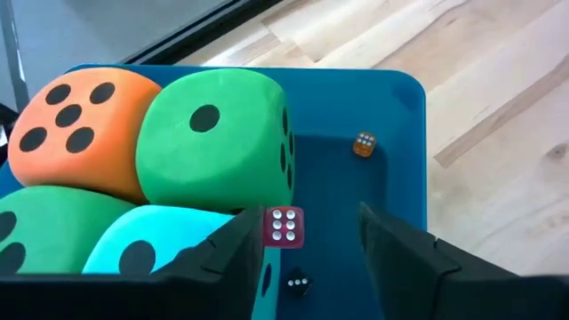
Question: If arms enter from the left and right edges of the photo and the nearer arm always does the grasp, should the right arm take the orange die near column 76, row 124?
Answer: No.

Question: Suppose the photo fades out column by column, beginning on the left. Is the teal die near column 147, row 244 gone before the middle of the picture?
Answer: Yes.

